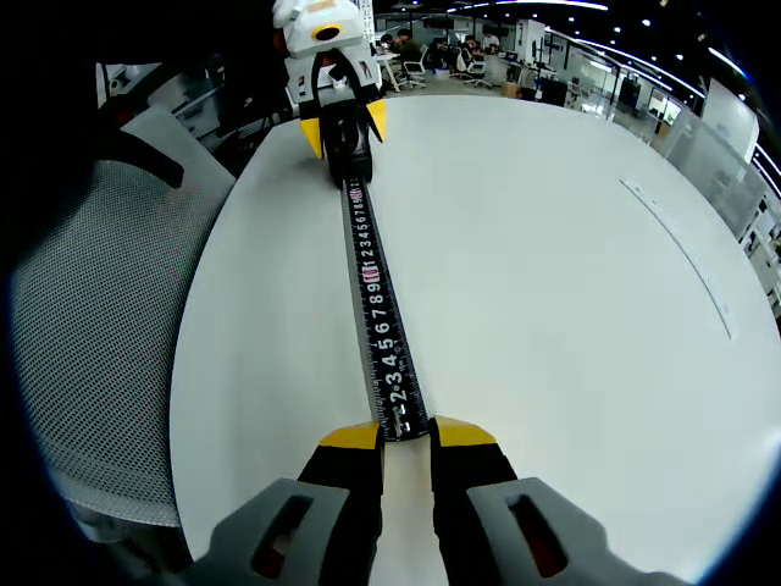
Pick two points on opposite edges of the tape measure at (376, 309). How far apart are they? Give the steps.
Real size ≈ 2.5 cm
Edges: (357, 315), (397, 304)
Apparent size = sqrt((397 - 357)^2 + (315 - 304)^2) = 41 px
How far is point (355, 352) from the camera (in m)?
0.15
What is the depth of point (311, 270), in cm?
19.0
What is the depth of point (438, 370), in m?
0.14
